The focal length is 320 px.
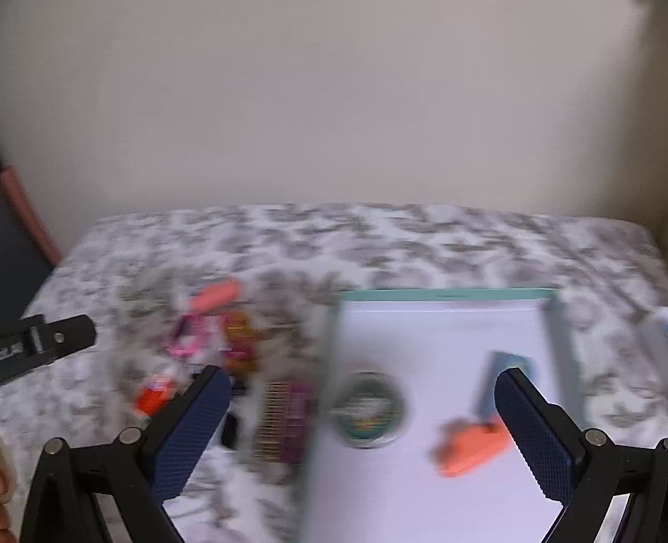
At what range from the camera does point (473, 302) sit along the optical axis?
310mm

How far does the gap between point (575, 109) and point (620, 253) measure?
214 millimetres

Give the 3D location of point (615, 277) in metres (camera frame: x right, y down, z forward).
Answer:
(0.360, 0.006, 0.293)

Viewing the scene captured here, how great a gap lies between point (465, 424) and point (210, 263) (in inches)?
16.31

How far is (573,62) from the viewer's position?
10.07 inches

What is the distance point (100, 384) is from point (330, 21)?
0.587 m

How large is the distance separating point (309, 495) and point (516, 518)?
17.1 centimetres

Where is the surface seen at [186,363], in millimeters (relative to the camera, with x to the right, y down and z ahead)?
(-180, 110, 348)

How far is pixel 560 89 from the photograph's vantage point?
11.43 inches

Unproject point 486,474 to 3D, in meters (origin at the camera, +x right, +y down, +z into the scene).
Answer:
(0.121, 0.167, 0.200)

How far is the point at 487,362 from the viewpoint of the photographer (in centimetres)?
27.1

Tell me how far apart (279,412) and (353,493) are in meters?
0.101

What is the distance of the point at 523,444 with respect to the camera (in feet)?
0.241

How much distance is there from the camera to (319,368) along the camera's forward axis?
312mm

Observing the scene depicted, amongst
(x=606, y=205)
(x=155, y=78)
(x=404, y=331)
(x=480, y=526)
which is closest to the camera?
(x=480, y=526)

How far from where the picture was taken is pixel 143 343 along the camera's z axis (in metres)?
0.385

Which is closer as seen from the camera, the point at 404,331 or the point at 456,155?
the point at 404,331

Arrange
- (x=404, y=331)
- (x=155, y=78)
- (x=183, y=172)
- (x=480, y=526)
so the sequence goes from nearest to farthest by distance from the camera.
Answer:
(x=480, y=526), (x=404, y=331), (x=155, y=78), (x=183, y=172)

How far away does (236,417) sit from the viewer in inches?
11.34

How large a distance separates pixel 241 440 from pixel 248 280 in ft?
0.713

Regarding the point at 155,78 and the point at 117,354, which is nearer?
the point at 117,354

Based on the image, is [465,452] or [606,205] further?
[606,205]

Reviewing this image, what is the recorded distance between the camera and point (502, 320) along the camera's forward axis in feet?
0.981
